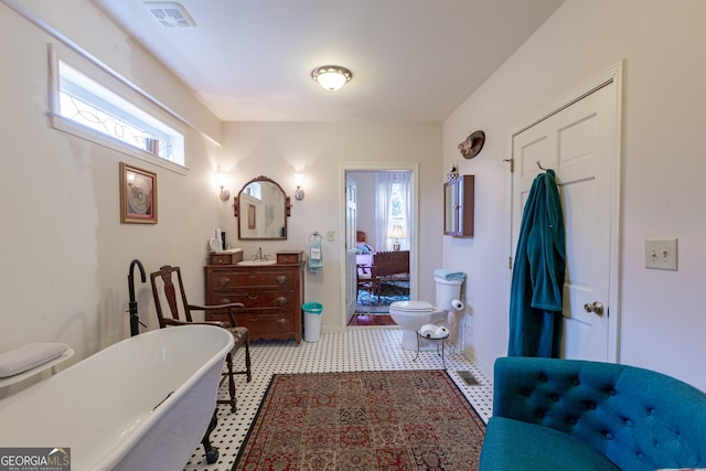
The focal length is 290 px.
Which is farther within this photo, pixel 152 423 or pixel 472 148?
pixel 472 148

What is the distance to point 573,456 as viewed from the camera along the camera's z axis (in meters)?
1.03

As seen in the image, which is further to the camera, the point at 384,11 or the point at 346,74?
the point at 346,74

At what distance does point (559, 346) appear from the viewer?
167 cm

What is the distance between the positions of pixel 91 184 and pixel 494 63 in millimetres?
2840

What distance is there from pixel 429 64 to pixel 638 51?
1.31 meters

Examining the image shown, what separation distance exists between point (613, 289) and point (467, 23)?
1.69 m

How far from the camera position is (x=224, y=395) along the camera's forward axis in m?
2.18

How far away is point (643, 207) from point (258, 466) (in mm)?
2177

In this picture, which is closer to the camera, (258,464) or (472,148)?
(258,464)

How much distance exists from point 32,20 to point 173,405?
1.83 meters

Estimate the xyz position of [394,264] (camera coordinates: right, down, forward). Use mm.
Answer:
(725, 503, 5039)

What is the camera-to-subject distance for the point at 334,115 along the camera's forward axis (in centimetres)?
322

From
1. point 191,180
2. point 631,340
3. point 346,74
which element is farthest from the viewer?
point 191,180

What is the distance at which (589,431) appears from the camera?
114 centimetres

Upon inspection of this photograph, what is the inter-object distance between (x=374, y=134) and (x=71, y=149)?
271 centimetres

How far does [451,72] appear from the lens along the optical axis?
2344 millimetres

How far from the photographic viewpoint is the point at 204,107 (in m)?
2.94

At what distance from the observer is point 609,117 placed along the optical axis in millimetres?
1326

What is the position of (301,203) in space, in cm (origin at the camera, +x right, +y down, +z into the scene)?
(-61, -38, 344)

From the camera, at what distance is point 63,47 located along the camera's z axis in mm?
1479

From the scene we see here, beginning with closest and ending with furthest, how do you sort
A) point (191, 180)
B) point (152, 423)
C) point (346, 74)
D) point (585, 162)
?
1. point (152, 423)
2. point (585, 162)
3. point (346, 74)
4. point (191, 180)

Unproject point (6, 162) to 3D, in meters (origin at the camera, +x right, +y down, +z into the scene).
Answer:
(-1.47, -0.31, 1.22)
